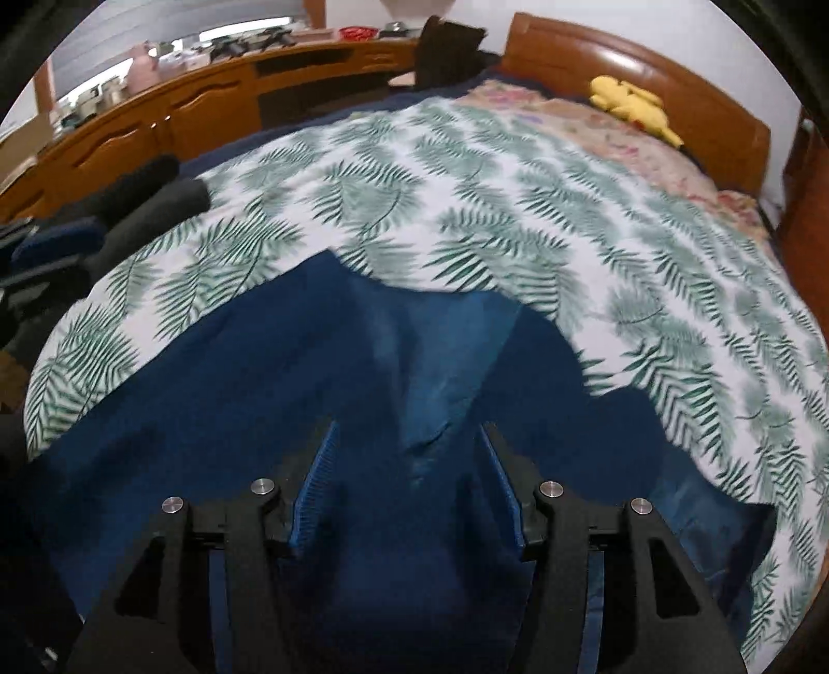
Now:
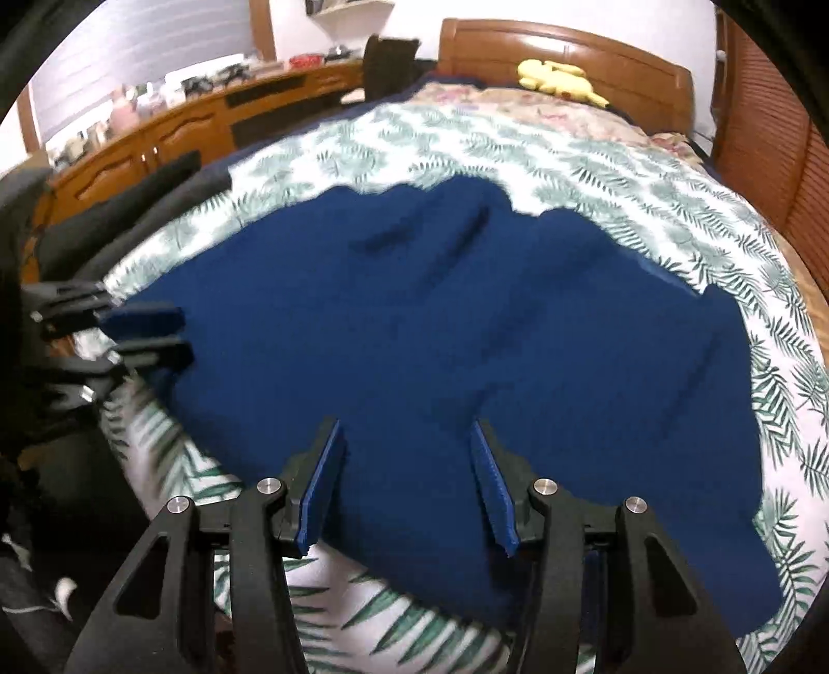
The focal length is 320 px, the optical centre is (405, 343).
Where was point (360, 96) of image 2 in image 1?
[410, 82]
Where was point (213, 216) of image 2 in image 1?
[175, 255]
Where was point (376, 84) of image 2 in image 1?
[430, 71]
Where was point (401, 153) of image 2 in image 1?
[437, 186]
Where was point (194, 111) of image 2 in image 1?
[216, 77]
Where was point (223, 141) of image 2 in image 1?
[246, 113]
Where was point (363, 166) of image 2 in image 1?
[379, 205]
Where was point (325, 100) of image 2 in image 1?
[370, 79]
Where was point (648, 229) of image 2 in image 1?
[728, 392]
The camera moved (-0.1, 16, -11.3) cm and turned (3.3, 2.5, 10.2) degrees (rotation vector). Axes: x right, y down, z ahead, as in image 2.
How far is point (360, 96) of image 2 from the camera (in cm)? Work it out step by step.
Same point in image 1: (410, 82)
Lens distortion: too large to triangulate
Estimated depth ≈ 131.3 cm
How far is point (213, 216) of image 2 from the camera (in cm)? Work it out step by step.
Same point in image 1: (175, 255)
Lens distortion: too large to triangulate
Estimated depth ≈ 39.6 cm
